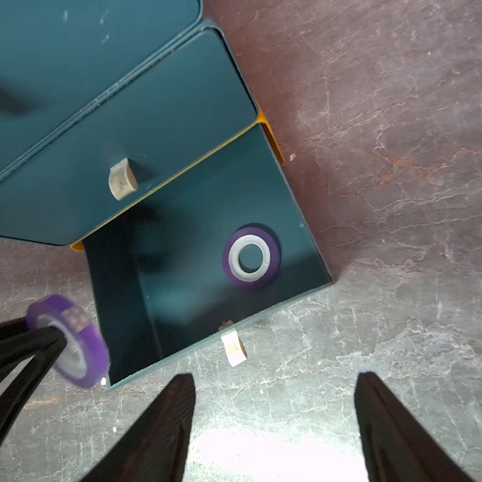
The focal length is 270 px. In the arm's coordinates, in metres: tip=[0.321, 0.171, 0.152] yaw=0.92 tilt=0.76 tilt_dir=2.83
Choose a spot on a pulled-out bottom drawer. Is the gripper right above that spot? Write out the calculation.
Pulled-out bottom drawer: at (182, 300)
Going straight down, the gripper lands at: (323, 342)
Offset right in the picture ≈ -0.135 m
Offset up in the picture ≈ 0.033 m
Picture right, in the arm's axes = (cos(yaw), sin(yaw)) = (cos(0.92), sin(0.92)) = (0.606, 0.796)
Picture up, in the arm's axes = (-sin(yaw), cos(yaw)) = (-0.796, 0.606)
Move = offset right × picture right + offset up × picture up = -0.135 × (0.606, 0.796) + 0.033 × (-0.796, 0.606) = (-0.108, -0.087) m
Target = tip + move = (0.321, 0.171) + (-0.108, -0.087) = (0.213, 0.084) m
Length of the move = √((-0.108)² + (-0.087)²) = 0.139 m
Lined up (within 0.02 m)? 0.139 ≥ 0.02, so no
